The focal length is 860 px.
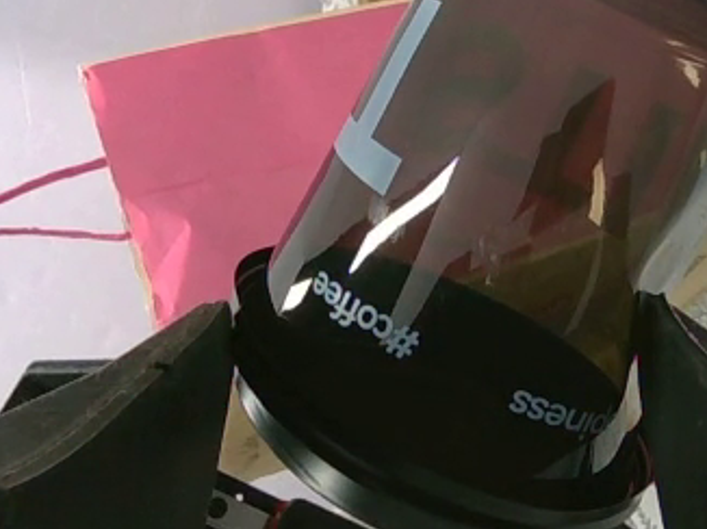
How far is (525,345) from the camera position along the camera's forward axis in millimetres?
127

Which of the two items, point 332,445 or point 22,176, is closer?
point 332,445

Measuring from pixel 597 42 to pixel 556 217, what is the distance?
2.7 centimetres

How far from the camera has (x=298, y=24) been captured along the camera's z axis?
0.291m

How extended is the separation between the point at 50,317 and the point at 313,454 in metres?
0.906

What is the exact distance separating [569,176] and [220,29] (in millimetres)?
913

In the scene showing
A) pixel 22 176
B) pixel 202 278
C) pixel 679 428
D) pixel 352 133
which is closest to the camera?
pixel 679 428

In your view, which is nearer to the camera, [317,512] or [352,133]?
[352,133]

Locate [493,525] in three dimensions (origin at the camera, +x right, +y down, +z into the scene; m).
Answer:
(0.021, 0.039, 0.130)

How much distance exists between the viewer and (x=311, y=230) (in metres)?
0.140

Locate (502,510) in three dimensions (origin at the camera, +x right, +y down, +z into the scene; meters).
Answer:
(0.023, 0.037, 0.130)

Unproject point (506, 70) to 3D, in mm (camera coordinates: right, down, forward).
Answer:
(23, -29, 123)

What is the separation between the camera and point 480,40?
0.125 metres

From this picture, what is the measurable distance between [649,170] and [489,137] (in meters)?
0.025

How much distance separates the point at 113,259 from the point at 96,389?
35.99 inches

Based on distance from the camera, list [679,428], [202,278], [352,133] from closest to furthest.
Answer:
[679,428]
[352,133]
[202,278]

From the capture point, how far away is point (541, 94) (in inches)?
4.80

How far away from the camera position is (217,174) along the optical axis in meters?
0.258

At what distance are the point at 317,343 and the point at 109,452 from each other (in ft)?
0.150

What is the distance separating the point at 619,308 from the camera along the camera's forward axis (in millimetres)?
131

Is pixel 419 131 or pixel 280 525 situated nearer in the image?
pixel 419 131

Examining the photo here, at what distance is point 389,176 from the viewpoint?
0.130 meters

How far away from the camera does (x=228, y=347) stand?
0.448 feet
